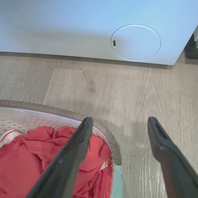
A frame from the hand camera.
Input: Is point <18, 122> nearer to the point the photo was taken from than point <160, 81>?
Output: yes
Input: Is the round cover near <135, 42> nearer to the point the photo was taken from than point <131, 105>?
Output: yes
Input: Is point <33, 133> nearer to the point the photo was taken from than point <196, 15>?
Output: no
